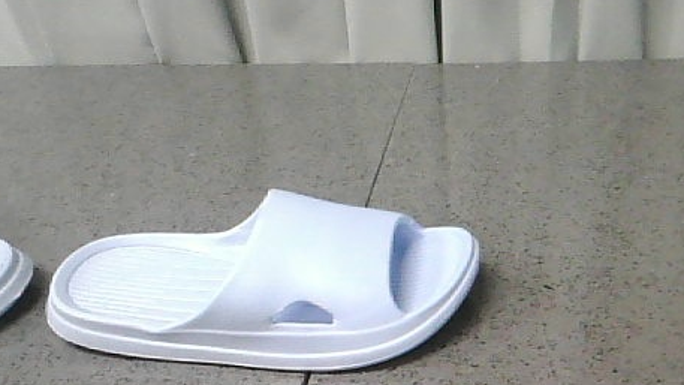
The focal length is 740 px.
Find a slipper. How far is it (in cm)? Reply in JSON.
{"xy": [318, 283], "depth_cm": 37.4}
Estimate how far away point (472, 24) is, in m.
0.69
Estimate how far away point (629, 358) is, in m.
0.38
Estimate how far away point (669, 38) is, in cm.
68.3
